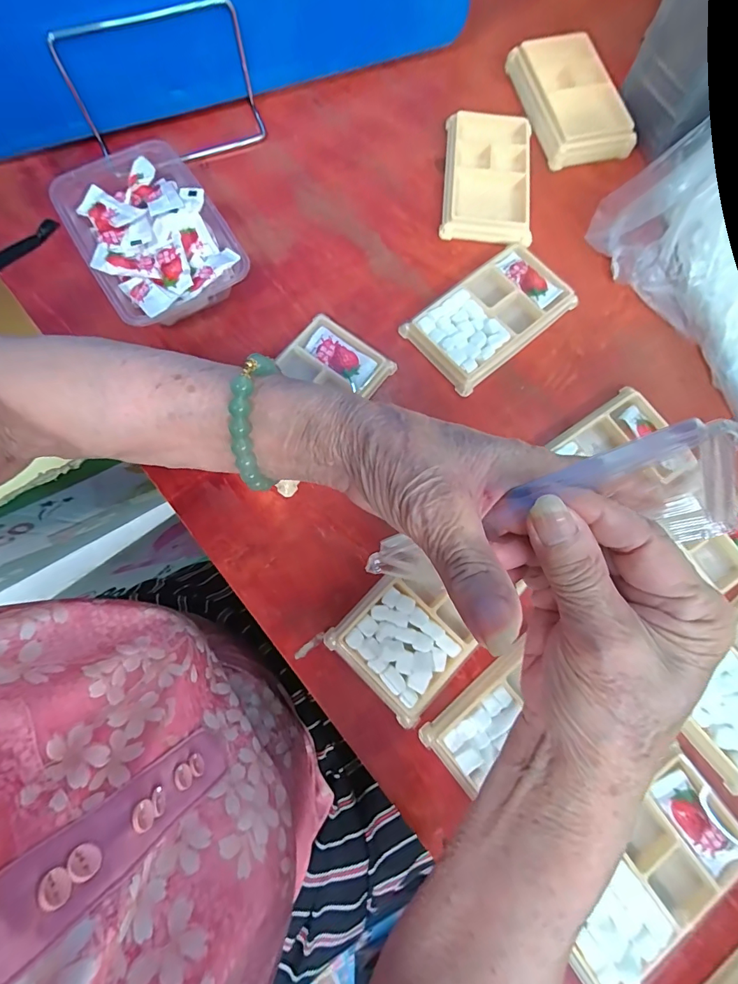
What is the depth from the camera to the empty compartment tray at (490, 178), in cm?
39.2
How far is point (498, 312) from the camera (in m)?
0.352
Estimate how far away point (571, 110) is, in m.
0.401
